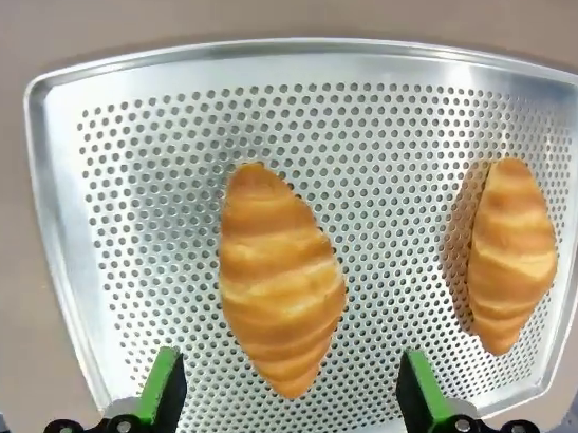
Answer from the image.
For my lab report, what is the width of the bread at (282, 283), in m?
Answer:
It's about 0.065 metres across.
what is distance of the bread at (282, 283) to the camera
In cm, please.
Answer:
It's roughly 18.6 centimetres from the lens.
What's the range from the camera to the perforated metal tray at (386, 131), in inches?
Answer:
It's 8.5 inches away.
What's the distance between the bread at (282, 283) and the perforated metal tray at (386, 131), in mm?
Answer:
Roughly 110 millimetres in a straight line.
